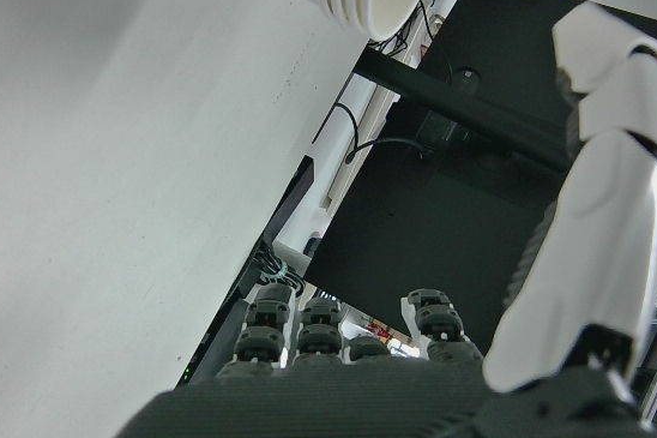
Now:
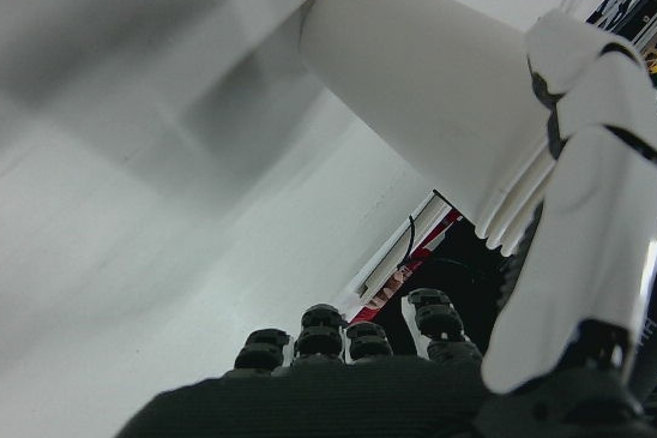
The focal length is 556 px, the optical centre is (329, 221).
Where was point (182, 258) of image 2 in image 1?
[57, 145]
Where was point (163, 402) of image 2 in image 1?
on the gripper
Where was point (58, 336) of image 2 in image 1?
out of view
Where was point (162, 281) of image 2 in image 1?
[42, 173]
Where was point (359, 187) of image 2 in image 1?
[255, 60]
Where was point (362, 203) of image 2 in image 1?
[268, 80]
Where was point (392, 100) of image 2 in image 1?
out of view
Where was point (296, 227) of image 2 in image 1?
[193, 108]
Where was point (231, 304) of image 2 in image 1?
[149, 203]
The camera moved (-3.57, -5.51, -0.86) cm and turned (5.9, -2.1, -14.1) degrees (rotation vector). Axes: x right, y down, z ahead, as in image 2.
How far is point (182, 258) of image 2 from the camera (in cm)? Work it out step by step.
In image 1: (57, 145)
Lens distortion: small
Without the rotation = (57, 145) rotated by (-5.9, 2.1, 14.1) degrees = (104, 144)
Disparity in y = 144 − 258 = -114 px
Pixels from centre = 144 − 221 = -77 px
Depth = (focal length × move down − pixels from centre × move ahead) ÷ disparity = (556 × (-5.51) − (-77) × (-0.86)) ÷ (-114) = (-3063.56 − 66.22) ÷ (-114) = -3129.78 ÷ (-114) = 27.5 cm
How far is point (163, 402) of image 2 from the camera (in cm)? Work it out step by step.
In image 1: it moves with the camera, so can't triangulate
Depth by eye ≈ 9.6 cm
